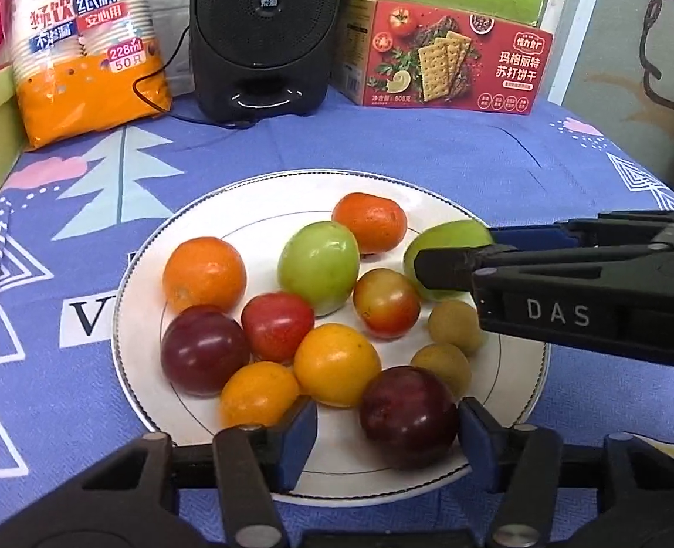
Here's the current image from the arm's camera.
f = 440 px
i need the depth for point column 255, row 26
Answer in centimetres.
I'd estimate 30.9 cm.
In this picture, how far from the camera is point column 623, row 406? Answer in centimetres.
Roughly 17.6 cm.
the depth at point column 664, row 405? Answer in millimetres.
175 mm or so.
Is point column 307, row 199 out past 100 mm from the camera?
Yep.
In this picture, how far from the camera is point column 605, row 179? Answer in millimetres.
Looks like 370 mm.
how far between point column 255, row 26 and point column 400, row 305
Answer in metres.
Looks like 0.265 m.
